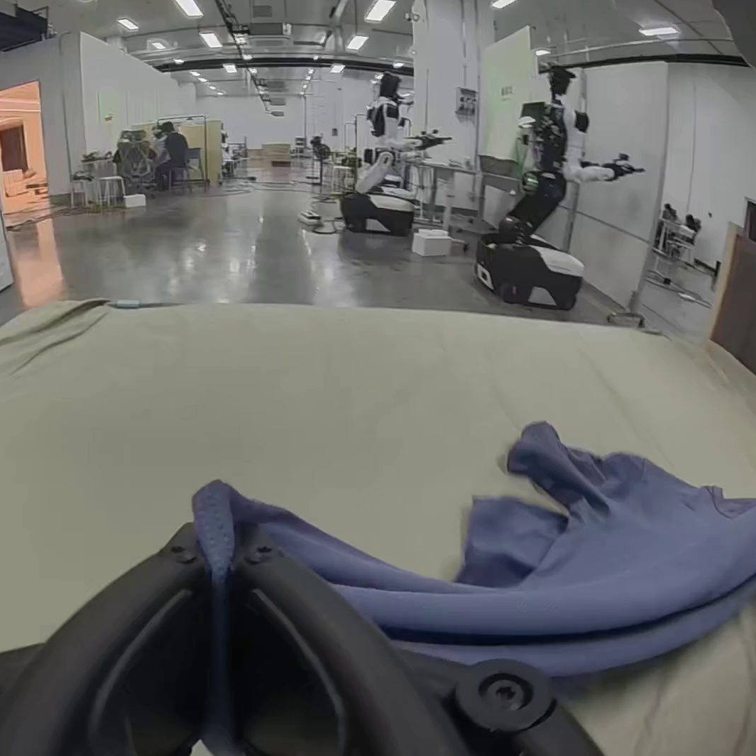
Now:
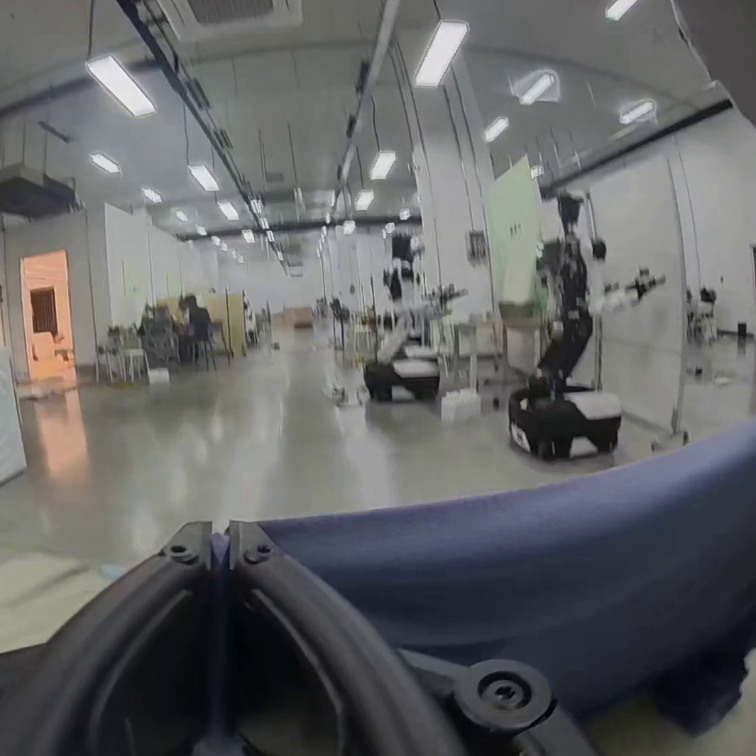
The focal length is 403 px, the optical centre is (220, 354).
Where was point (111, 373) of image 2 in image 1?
[86, 200]
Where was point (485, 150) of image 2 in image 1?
[489, 16]
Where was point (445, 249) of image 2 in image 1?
[434, 101]
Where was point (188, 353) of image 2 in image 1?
[164, 180]
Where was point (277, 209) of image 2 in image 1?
[263, 42]
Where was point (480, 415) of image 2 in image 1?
[449, 255]
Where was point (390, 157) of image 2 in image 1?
[388, 3]
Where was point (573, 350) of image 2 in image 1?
[544, 206]
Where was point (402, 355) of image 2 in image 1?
[380, 191]
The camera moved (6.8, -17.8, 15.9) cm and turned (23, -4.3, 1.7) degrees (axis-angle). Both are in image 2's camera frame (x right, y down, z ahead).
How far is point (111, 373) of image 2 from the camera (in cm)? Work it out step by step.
In image 1: (86, 200)
Lens distortion: too large to triangulate
Estimated depth ≈ 644.7 cm
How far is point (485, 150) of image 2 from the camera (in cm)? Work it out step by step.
In image 1: (489, 16)
Lens distortion: too large to triangulate
Estimated depth ≈ 472.4 cm
